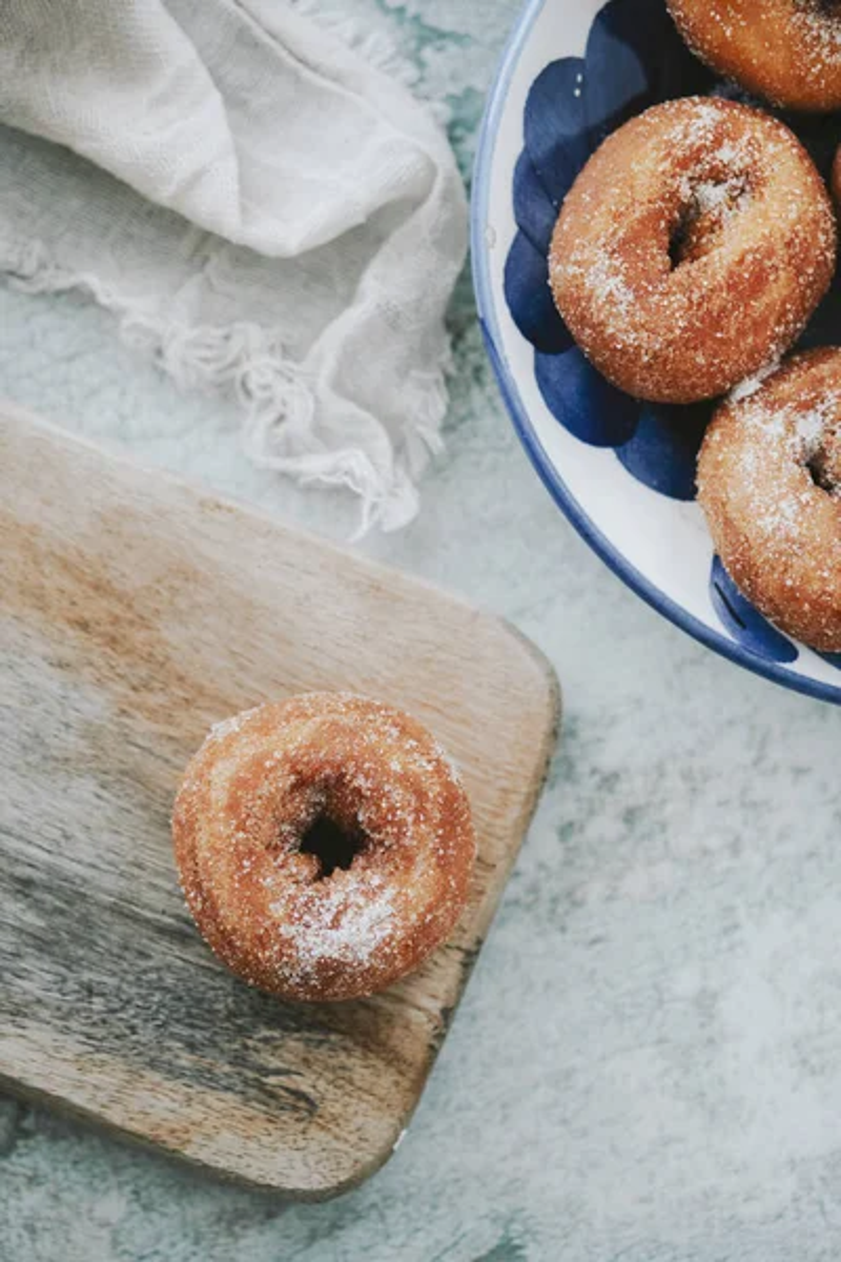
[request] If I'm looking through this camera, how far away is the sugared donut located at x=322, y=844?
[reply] It's roughly 596 mm from the lens.
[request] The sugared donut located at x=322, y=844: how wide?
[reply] 79 mm wide.
